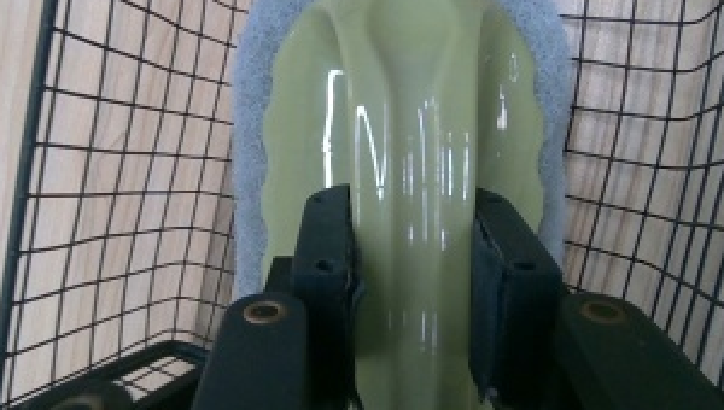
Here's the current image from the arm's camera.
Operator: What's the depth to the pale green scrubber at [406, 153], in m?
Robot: ~0.087 m
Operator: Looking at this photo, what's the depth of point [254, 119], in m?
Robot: ~0.123 m
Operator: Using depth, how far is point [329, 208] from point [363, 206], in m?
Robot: ~0.007 m
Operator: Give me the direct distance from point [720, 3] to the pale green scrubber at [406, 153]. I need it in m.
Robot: ~0.113 m
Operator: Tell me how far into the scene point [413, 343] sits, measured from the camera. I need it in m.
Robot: ~0.087 m
